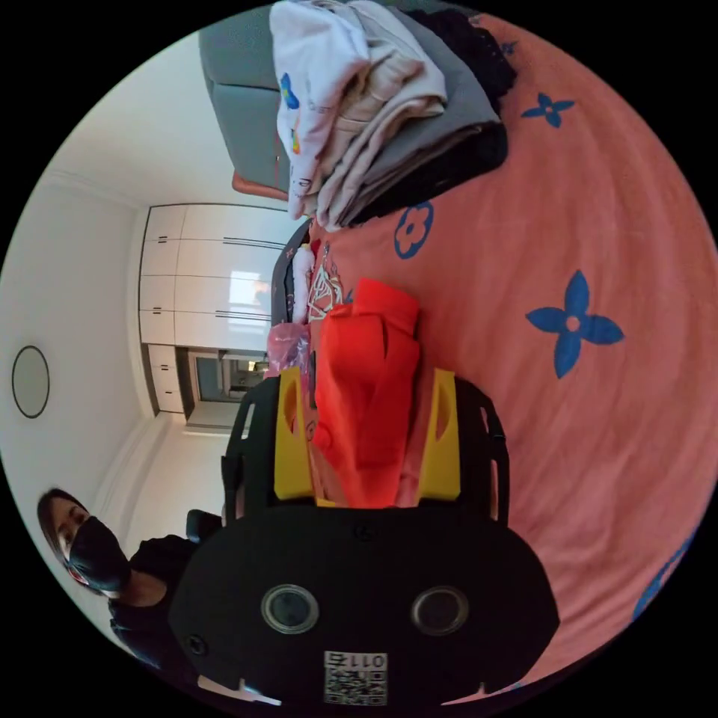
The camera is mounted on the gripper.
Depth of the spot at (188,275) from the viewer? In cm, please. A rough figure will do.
174 cm
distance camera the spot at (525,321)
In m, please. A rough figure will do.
0.09 m
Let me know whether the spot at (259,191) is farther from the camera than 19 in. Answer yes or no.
Yes
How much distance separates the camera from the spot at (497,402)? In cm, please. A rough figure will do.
11 cm
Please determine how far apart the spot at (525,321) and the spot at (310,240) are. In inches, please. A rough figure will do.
39 in
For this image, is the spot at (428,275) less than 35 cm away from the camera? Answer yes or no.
Yes
